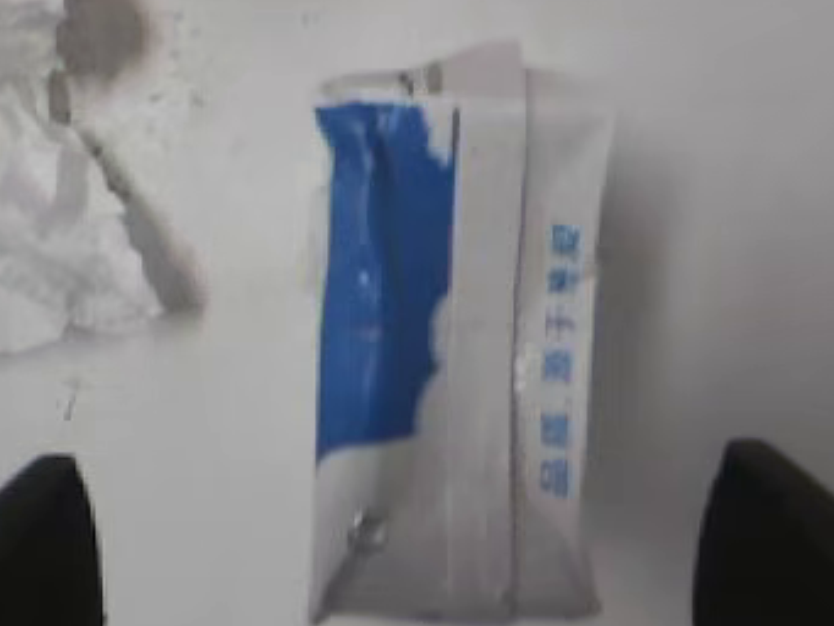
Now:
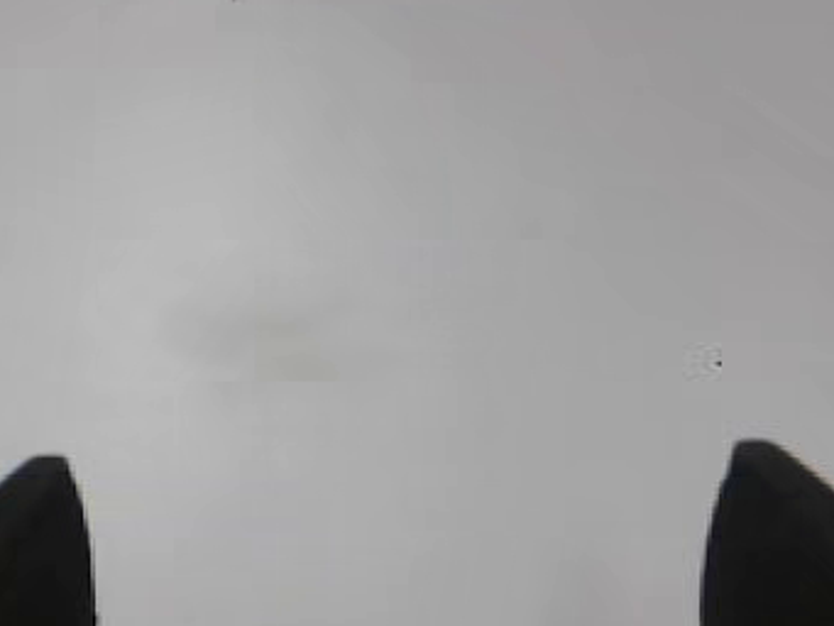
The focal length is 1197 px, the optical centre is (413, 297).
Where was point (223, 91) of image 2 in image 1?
hidden
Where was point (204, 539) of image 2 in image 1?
out of view
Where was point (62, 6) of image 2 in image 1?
out of view
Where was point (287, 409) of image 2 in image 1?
out of view
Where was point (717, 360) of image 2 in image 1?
out of view
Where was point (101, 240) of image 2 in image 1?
out of view
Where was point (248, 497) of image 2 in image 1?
out of view
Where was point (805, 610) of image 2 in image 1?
on the gripper
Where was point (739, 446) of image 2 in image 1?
on the gripper
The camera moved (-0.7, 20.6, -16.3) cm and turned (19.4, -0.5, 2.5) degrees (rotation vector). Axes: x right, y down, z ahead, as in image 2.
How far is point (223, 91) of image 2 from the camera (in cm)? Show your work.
Same point in image 1: hidden, so can't triangulate
Estimated depth ≈ 38.4 cm
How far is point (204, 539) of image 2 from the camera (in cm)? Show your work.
Same point in image 1: out of view, so can't triangulate
Estimated depth ≈ 35.5 cm
